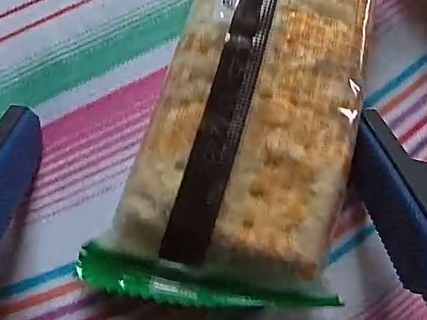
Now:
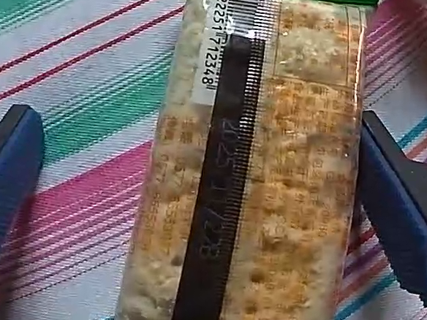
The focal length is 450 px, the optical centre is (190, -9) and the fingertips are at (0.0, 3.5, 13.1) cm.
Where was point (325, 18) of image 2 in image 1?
out of view
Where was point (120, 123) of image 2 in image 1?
[131, 54]
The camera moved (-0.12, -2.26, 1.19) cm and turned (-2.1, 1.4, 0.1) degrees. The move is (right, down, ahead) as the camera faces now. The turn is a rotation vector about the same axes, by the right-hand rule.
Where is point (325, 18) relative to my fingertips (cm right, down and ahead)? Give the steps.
Match in image 1: out of view, so can't triangulate
Depth ≈ 11.3 cm
Right of the camera = (x - centre x) · depth / focal length = (325 - 190) · 11.3 / 450 = 3.4 cm
Down from the camera = (y - centre y) · depth / focal length = (18 - (-9)) · 11.3 / 450 = 0.7 cm
From the fingertips = (right, down, depth) - fingertips = (3.4, 0.7, 11.3) - (0.0, 3.5, 13.1) = (3.4, -2.8, -1.8) cm
Would closing now pinch that exact spot? no
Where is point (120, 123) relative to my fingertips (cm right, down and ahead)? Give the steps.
Match in image 1: (131, 54)
Lens distortion: small
Without the rotation = (131, 54) rotated by (2.1, -1.4, -0.1) degrees = (120, 38)
Parallax in y = 38 - 123 = -85 px
Pixels from centre = 38 - (-9) = 47 px
Depth = (focal length · move down - pixels from centre · move ahead) / parallax = (450 · (-2.26) - 47 · 1.19) / (-85) = (-1017 - 55.93) / (-85) = -1072.93 / (-85) = 12.6 cm
Right of the camera ≈ -2.1 cm
Down from the camera ≈ 3.9 cm
From the fingertips = (right, down, depth) - fingertips = (-2.1, 3.9, 12.6) - (0.0, 3.5, 13.1) = (-2.1, 0.4, -0.5) cm
Would closing now pinch that exact spot? maybe
